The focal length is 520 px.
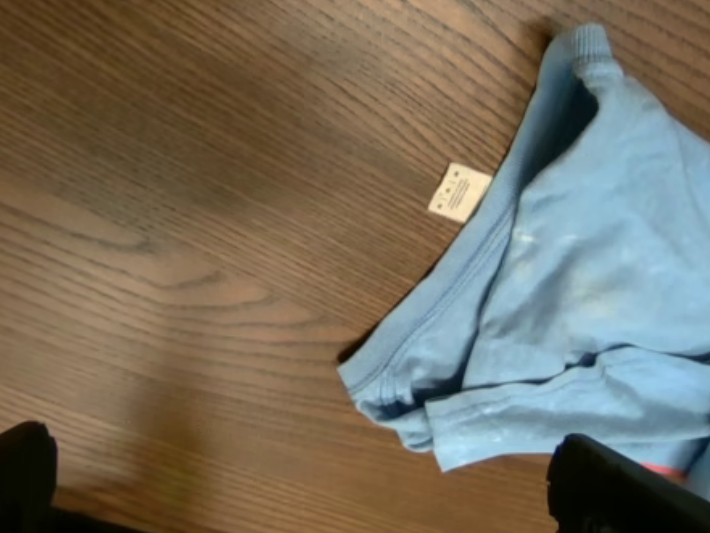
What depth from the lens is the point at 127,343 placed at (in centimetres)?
27.4

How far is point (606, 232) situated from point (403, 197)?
10.2 centimetres

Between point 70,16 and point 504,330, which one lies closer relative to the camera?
point 70,16

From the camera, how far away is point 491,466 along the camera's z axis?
0.364m

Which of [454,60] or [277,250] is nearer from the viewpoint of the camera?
[454,60]

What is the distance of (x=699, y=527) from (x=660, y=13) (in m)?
0.244

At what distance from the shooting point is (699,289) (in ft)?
0.948

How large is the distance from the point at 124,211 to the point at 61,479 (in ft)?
0.623

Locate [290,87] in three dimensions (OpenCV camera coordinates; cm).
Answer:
(-2.9, -7.8, 22.8)

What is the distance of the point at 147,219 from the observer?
0.244 m

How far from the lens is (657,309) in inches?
11.71

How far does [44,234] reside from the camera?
23.8 cm

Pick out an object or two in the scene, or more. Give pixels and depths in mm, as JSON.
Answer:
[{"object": "white neck tag", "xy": [461, 192], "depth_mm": 264}]

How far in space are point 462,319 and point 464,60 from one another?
0.442ft

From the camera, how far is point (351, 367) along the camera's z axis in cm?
29.6

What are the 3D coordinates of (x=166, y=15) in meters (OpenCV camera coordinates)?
(-0.077, -0.103, 0.206)

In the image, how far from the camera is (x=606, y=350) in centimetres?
31.0

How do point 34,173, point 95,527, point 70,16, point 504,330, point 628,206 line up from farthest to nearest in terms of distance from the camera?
point 95,527
point 504,330
point 628,206
point 34,173
point 70,16
